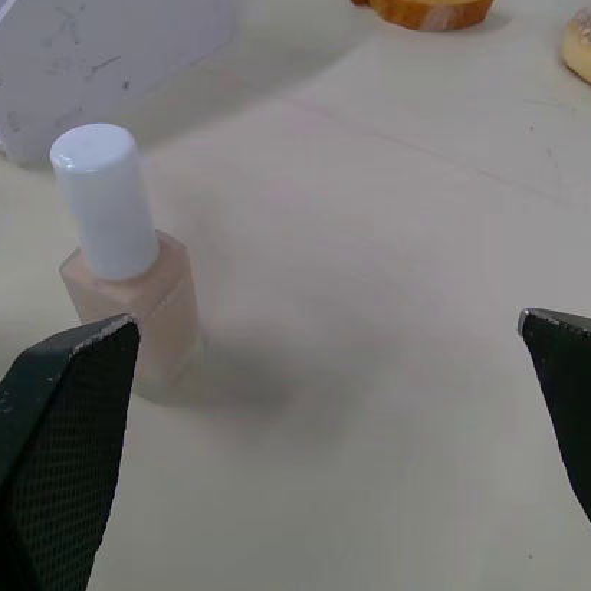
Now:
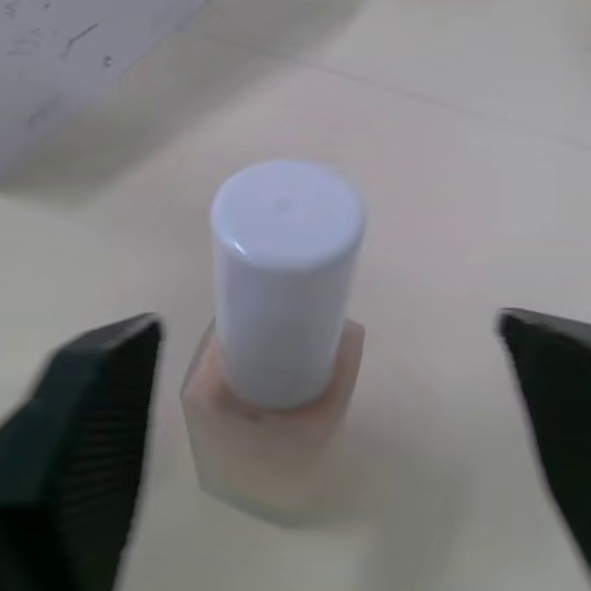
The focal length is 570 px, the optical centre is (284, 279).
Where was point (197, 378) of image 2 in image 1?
[75, 263]
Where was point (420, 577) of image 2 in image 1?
[229, 442]
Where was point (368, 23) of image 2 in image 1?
[345, 70]
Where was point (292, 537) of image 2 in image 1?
[153, 407]
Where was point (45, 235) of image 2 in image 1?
[50, 201]
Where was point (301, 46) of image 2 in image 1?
[283, 84]
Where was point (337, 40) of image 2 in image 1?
[314, 82]
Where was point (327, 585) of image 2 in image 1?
[166, 439]
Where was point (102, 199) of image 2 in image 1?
hidden
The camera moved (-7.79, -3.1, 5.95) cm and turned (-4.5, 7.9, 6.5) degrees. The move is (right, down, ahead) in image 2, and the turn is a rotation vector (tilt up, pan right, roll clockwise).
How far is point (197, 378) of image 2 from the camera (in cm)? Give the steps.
In image 1: (75, 263)
Lens distortion: small
Corrected for the turn = (75, 263) rotated by (4.5, -7.9, -6.5) degrees = (-24, 246)
Parallax in x = -24 - 197 = -221 px
Pixels from centre = -24 - 284 = -308 px
Depth = (focal length * move right - pixels from centre * move ahead) / parallax = (570 * (-7.79) - (-308) * 5.95) / (-221) = (-4440.3 - (-1832.6)) / (-221) = -2607.7 / (-221) = 11.8 cm
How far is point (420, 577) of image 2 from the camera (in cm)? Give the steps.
In image 1: (229, 442)
Lens distortion: small
Corrected for the turn = (229, 442) rotated by (4.5, -7.9, -6.5) degrees = (167, 407)
Parallax in x = 167 - 420 = -253 px
Pixels from centre = 167 - 284 = -117 px
Depth = (focal length * move right - pixels from centre * move ahead) / parallax = (570 * (-7.79) - (-117) * 5.95) / (-253) = (-4440.3 - (-696.15)) / (-253) = -3744.15 / (-253) = 14.8 cm
